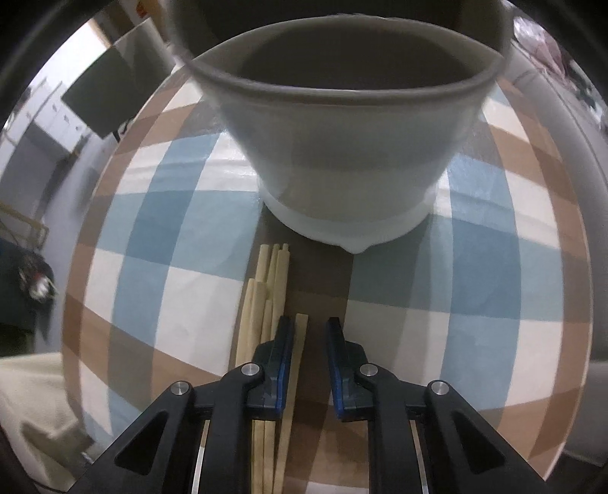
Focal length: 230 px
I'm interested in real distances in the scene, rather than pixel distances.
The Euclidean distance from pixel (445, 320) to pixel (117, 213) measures 29.1 cm.
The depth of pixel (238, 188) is 15.7 cm.
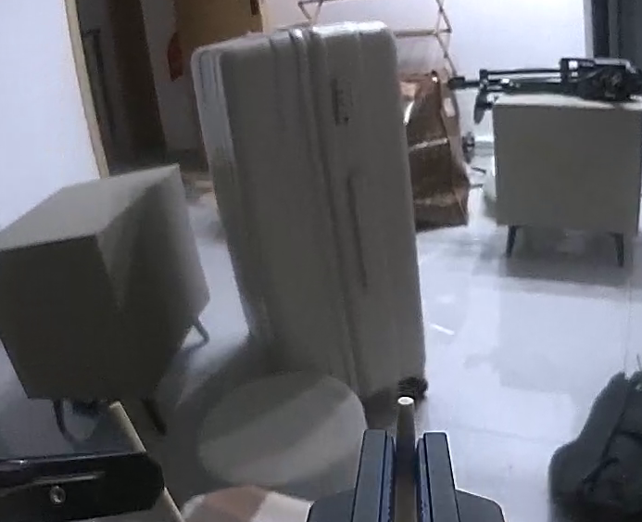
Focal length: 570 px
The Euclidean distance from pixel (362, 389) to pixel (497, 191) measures 80.3 cm.
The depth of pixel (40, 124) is 222.5 cm.
